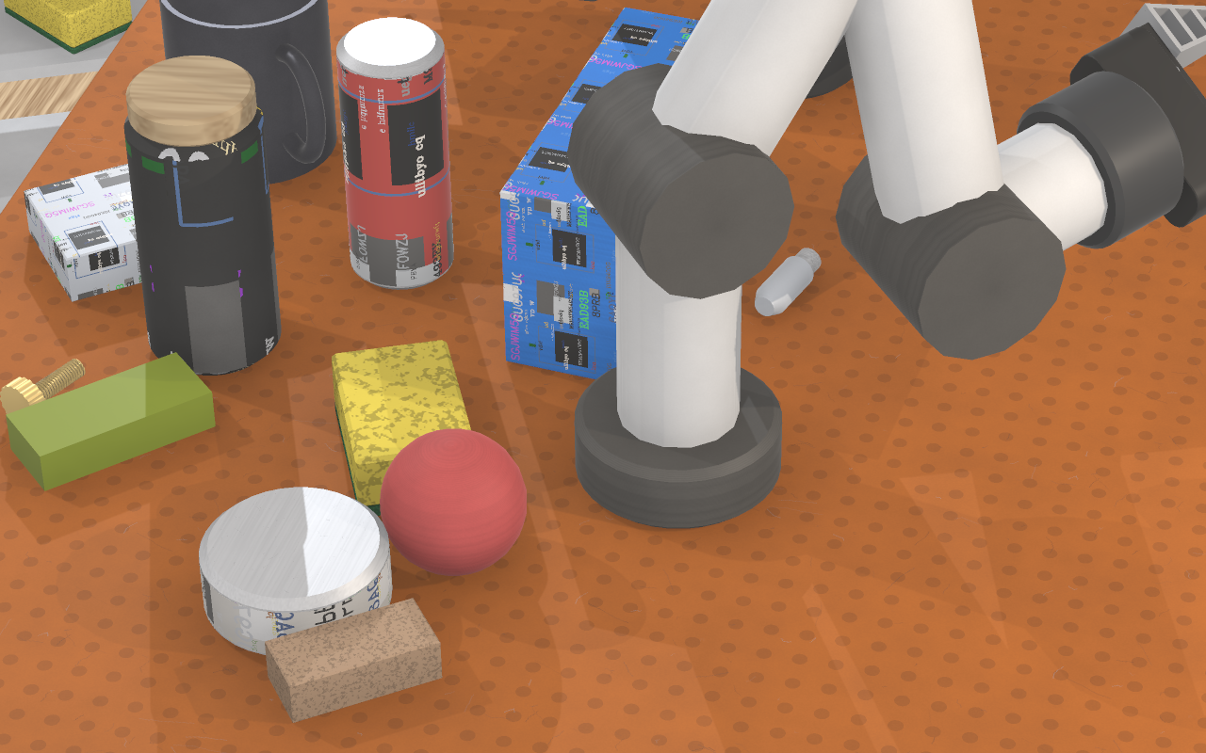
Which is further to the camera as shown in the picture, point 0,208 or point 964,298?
point 0,208

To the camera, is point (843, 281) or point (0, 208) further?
point (0, 208)

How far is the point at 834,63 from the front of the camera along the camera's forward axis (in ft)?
6.04

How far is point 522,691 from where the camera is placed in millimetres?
1472

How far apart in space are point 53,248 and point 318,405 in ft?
0.59

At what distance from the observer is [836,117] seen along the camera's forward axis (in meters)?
1.84

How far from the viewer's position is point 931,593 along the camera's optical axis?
152.1cm

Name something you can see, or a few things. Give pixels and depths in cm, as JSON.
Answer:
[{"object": "sponge", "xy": [392, 407], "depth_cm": 157.8}, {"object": "jar", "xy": [203, 214], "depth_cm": 159.1}]

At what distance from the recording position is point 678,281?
147.4cm

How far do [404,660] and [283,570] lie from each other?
70 mm

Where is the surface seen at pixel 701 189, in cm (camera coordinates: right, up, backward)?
(4.2, 8.1, -145.0)

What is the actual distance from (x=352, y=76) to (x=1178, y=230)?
0.44 meters

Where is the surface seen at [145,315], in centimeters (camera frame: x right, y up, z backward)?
(-22.5, 3.0, -165.8)

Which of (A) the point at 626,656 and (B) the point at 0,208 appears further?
(B) the point at 0,208

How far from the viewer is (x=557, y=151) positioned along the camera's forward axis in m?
1.63

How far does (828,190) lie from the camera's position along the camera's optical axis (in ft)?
5.84

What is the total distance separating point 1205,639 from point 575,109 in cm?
40.9

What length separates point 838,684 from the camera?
1.47m
